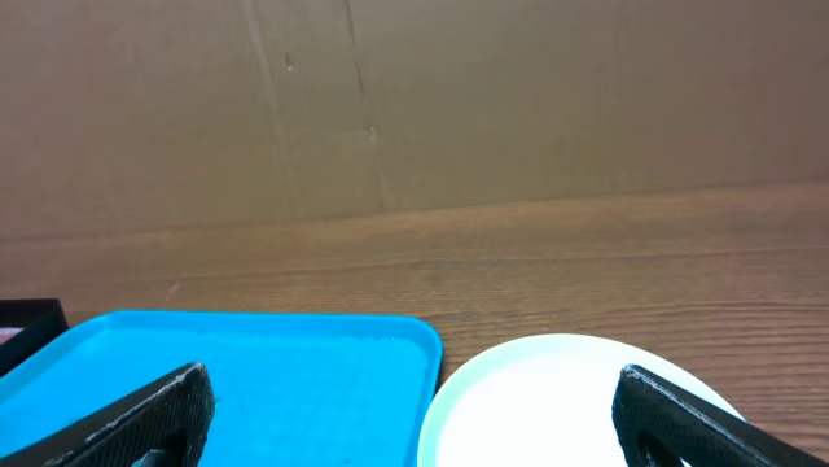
**Question:** Give a pixel on the plate, and its distance along the optical axis in cm. If something is missing from the image, reply N/A.
**Answer:** (544, 402), 28.5 cm

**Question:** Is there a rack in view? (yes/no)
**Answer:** no

**Question:** Locate any tray and estimate the distance from the camera (cm). If something is missing from the image, reply N/A.
**Answer:** (259, 322), 41.5 cm

